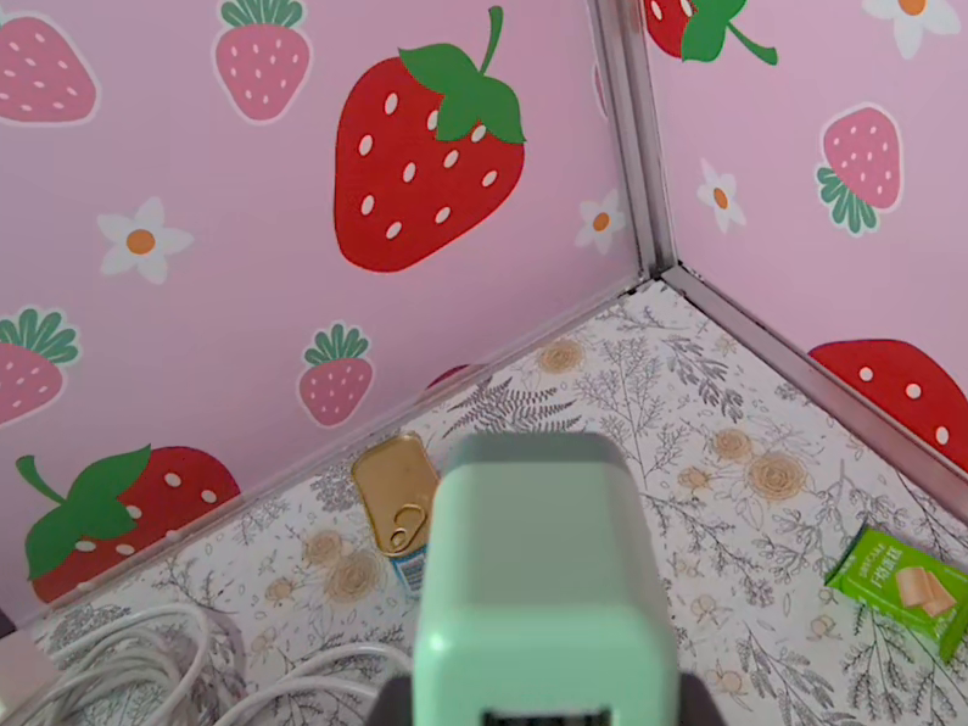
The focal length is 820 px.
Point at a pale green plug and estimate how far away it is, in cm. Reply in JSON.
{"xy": [548, 673], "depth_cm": 7.6}
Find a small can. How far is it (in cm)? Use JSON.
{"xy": [393, 470], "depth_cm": 58.0}
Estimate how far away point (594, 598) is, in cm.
7.9
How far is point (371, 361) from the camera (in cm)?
73.3
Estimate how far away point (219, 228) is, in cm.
62.3
